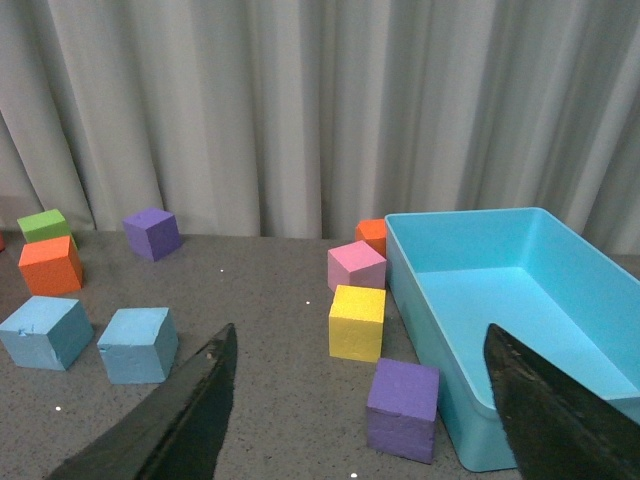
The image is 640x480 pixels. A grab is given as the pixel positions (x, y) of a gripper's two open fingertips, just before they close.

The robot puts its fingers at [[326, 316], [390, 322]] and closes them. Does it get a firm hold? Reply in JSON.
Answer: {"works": true}

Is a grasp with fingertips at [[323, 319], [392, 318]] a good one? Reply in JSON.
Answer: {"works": true}

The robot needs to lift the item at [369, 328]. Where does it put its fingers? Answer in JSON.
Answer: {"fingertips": [[324, 318], [391, 327]]}

